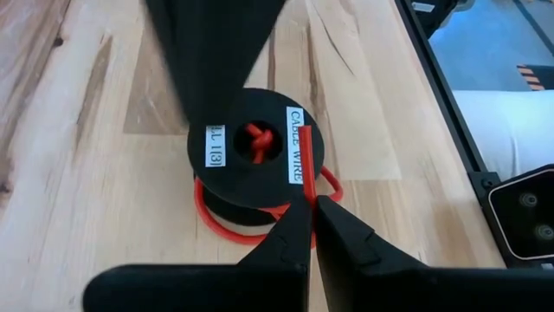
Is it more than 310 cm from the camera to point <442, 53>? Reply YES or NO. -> NO
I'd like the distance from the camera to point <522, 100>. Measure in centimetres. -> 42.4 cm
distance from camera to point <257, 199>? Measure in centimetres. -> 12.6 cm
